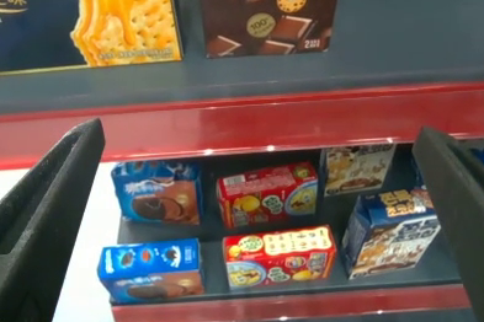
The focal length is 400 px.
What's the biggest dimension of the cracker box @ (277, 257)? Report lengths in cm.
14.1 cm
